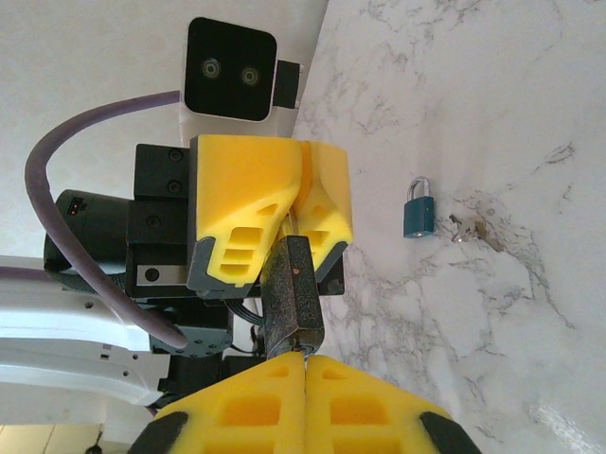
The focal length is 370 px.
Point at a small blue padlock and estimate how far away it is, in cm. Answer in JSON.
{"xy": [419, 210], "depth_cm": 24.9}
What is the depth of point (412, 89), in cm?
29.9
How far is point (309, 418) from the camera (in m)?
0.06
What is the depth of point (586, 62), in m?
0.17
